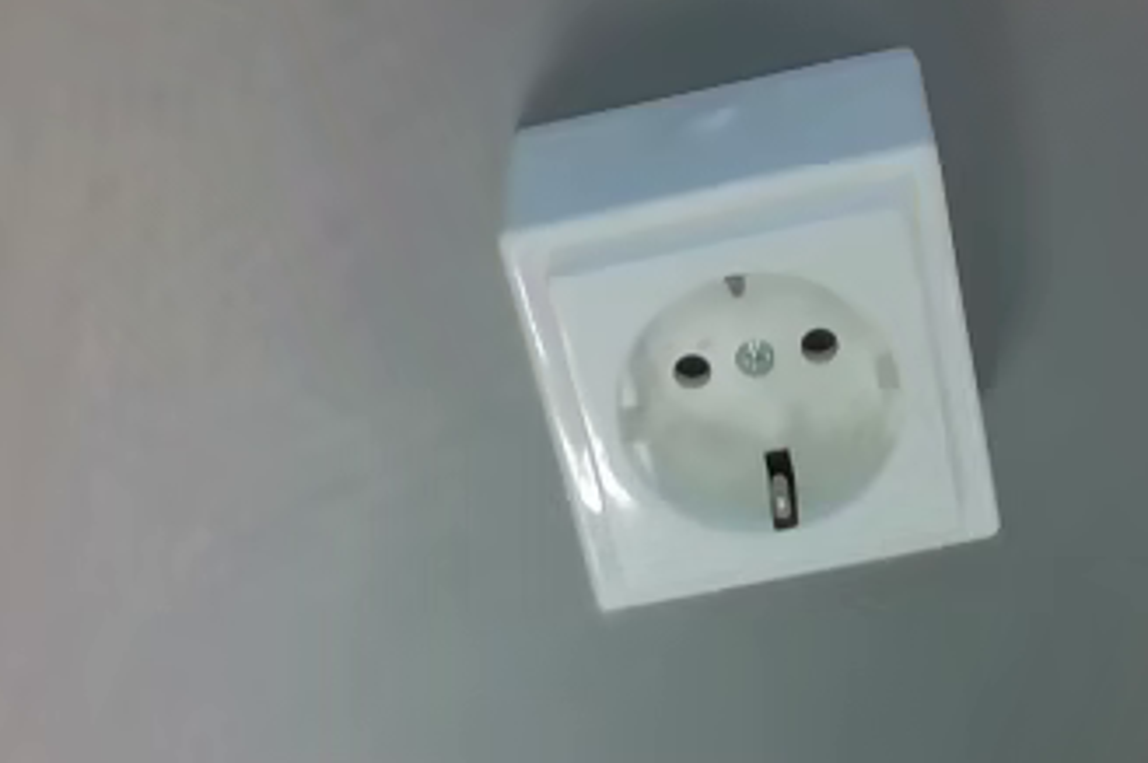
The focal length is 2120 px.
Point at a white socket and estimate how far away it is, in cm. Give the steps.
Position in the image: (729, 257)
Edge pixels: (697, 96), (796, 572)
Size in pixels = sqrt((796 - 697)^2 + (572 - 96)^2) = 486 px
Real size ≈ 7.2 cm
Distance = focal length * real size / size in pixels = 2120 * 7.2 / 486 = 31.4 cm
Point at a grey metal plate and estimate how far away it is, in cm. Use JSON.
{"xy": [92, 575], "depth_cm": 36.5}
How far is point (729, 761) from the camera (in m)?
0.38
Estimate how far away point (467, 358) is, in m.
0.34
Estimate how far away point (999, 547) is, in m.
0.36
